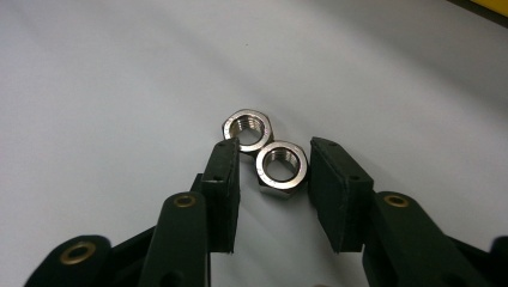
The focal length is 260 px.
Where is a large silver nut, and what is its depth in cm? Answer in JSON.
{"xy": [280, 151], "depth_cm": 9.4}
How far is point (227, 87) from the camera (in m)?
0.133
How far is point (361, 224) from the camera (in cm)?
6.9
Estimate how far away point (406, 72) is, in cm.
13.0
